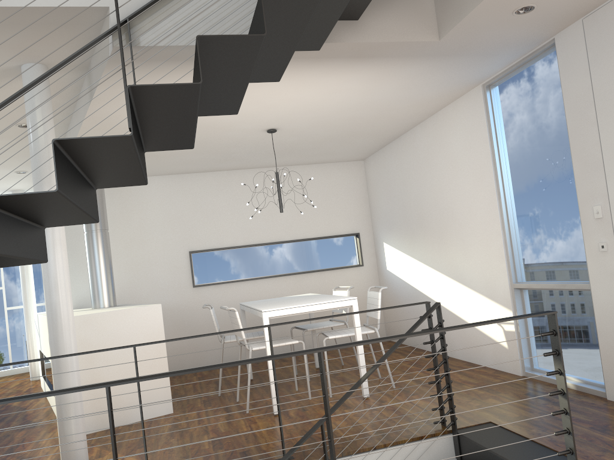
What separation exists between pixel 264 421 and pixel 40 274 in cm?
554

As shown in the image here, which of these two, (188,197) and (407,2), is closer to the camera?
(407,2)

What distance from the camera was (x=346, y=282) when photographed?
20.8 feet

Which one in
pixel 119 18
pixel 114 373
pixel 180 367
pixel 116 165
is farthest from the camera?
pixel 180 367

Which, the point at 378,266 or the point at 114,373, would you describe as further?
the point at 378,266

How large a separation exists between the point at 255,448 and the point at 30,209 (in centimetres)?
183

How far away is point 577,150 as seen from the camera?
3.14m

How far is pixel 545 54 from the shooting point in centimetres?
340

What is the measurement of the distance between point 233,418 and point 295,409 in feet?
1.44

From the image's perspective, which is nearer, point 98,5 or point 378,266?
point 98,5

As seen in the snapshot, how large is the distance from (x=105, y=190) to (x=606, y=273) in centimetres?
483

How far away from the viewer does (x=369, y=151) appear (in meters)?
5.99

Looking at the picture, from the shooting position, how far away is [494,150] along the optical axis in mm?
3958

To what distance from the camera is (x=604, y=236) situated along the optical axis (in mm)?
3019

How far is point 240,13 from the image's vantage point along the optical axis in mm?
2814

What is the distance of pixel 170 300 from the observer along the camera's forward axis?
586cm

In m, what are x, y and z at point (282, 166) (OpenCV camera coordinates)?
(-0.29, -0.91, 6.26)

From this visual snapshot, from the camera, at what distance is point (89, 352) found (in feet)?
8.48

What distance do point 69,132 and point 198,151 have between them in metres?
1.12

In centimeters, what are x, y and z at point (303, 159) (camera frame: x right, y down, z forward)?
(-4, -95, 601)

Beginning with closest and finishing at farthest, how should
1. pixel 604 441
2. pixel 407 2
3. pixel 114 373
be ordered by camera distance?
pixel 604 441 < pixel 407 2 < pixel 114 373

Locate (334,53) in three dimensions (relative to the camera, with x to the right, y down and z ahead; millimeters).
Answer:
(162, -1104, 3081)

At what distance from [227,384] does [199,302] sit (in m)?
1.28
